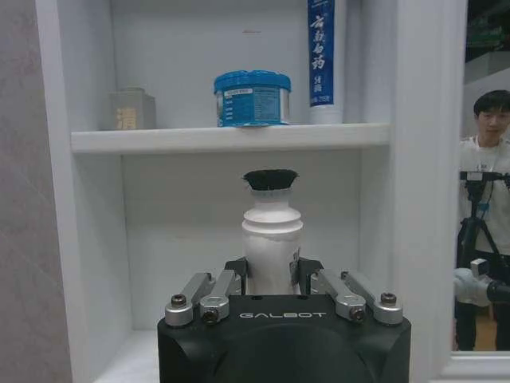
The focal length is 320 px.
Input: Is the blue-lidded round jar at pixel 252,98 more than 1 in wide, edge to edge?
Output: yes
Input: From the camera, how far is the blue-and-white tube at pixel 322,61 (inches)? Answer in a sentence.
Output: The camera sees the blue-and-white tube at pixel 322,61 at a depth of 11.9 in.
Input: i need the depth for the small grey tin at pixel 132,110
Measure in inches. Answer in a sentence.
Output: Relative to the camera, the small grey tin at pixel 132,110 sits at a depth of 11.3 in.
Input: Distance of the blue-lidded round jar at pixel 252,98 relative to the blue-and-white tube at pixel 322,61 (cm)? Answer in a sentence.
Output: distance from the blue-and-white tube at pixel 322,61 to the blue-lidded round jar at pixel 252,98 is roughly 10.3 cm
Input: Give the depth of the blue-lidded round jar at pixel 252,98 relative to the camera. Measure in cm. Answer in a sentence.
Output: The blue-lidded round jar at pixel 252,98 sits 24.6 cm from the camera.
